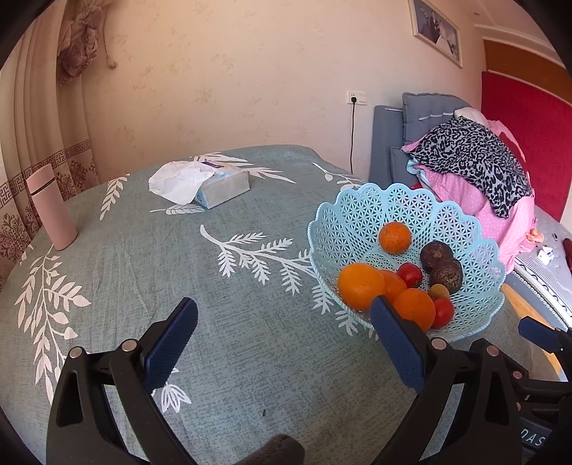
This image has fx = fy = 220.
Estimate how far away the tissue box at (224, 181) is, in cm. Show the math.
Physical span ≈ 6.4 cm
Opposite edges: (220, 204), (227, 166)
Span in pixels = √((227 - 220)² + (204 - 166)²) = 39 px
Distance from the camera = focal length × physical span / span in pixels = 220 × 6.4 / 39 = 36.1 cm
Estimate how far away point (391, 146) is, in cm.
128.7
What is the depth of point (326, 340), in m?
0.167
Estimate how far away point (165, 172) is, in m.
0.324
